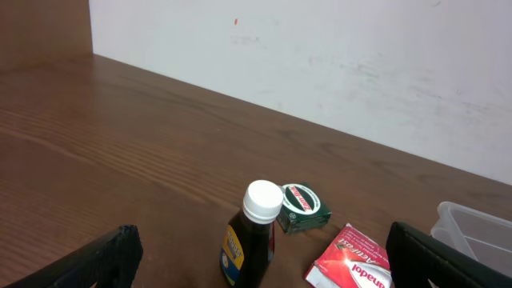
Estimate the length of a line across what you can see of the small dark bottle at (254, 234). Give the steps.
Physical size ≈ 4.1 cm
Edge pixels: (227, 229), (274, 239)
Size in the image = √((274 - 227)² + (239 - 229)²) = 48 px
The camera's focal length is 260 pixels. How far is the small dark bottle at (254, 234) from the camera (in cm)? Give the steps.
Depth = focal length · physical size / size in the image = 260 · 4.1 / 48 = 22.2 cm
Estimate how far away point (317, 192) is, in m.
0.399
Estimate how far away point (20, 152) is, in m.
0.325
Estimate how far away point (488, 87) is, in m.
0.498
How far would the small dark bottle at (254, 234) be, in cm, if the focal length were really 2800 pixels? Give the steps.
Depth = focal length · physical size / size in the image = 2800 · 4.1 / 48 = 239.2 cm
